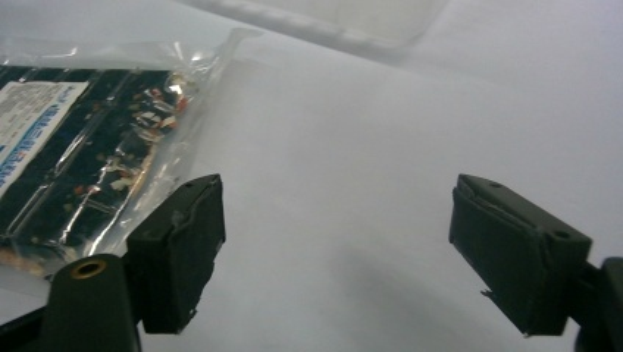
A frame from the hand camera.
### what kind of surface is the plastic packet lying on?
it's lying on a plain white surface.

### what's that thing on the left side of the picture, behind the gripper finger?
it's a clear plastic package with dark strips and small colorful bits inside, and a label on it.

### What's the distance from my viewpoint to the bag at (81,147)? Round it.
approx. 7 in

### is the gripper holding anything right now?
no, nothing

